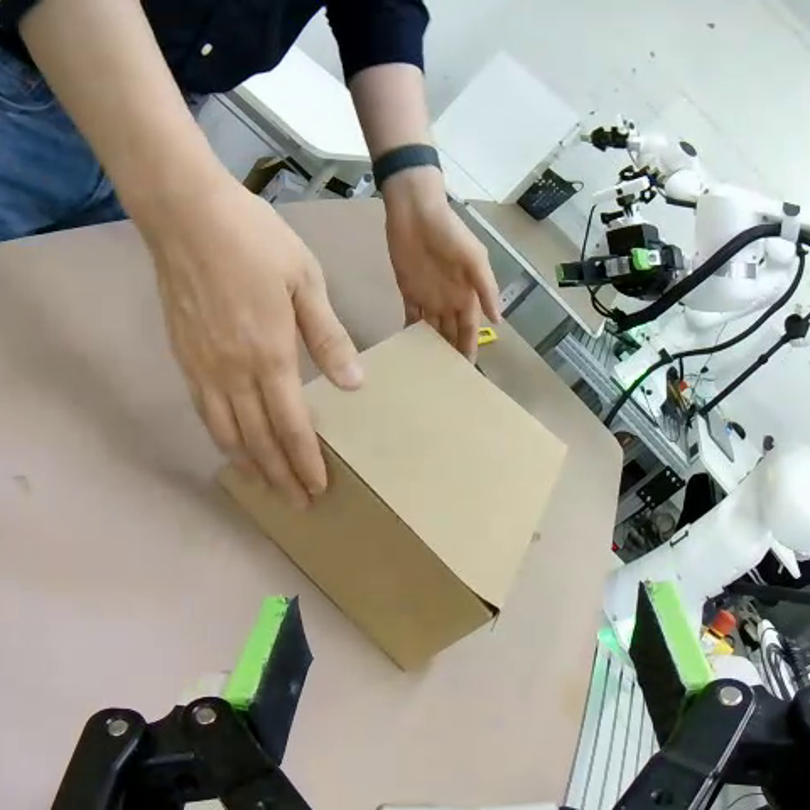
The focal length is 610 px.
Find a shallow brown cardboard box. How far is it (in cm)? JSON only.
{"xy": [414, 540], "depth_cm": 35.5}
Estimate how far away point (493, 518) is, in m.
0.416
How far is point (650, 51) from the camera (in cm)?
263.2
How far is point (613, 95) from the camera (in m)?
2.792
